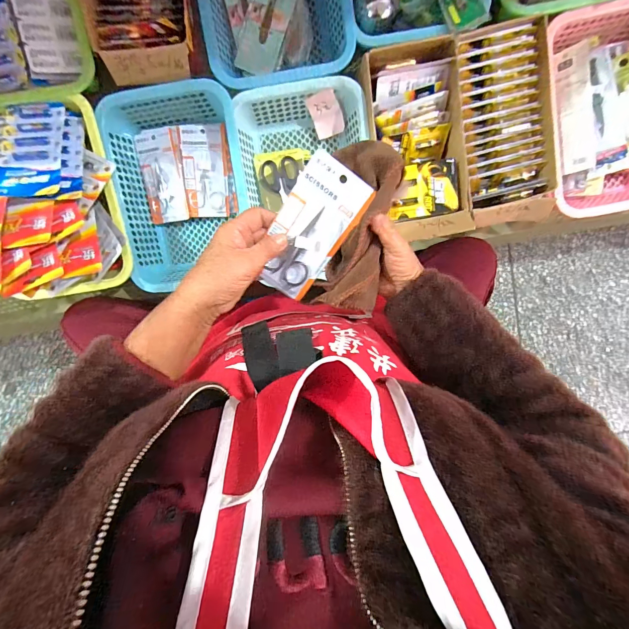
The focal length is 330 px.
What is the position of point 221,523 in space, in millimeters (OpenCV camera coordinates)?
(-45, 102, 162)

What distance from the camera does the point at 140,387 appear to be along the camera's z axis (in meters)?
0.30

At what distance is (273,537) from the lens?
17.1 cm

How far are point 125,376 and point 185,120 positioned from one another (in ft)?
1.57

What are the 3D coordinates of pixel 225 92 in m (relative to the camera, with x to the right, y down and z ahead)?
(-0.134, -0.336, 0.502)

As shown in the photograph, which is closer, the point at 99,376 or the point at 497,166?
the point at 99,376

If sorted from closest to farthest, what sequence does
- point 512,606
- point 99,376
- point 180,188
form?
1. point 512,606
2. point 99,376
3. point 180,188

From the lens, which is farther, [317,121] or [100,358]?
[317,121]

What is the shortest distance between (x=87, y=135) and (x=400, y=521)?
0.66 m

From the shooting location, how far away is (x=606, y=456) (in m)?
0.26

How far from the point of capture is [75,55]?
20.40 inches

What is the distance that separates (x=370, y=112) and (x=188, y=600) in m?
0.59

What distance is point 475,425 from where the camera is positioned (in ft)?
0.70

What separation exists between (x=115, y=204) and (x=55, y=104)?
17.4 centimetres

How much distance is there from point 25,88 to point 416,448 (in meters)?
0.74

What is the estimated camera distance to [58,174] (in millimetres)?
478

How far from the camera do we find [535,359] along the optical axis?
1.107 feet

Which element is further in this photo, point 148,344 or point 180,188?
point 180,188

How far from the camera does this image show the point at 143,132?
574 millimetres

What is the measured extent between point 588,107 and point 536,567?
664 mm

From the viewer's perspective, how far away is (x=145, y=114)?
54.4 centimetres

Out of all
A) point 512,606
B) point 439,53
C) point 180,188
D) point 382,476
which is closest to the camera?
point 512,606

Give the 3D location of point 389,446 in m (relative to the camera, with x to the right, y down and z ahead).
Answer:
(0.045, 0.079, 0.199)
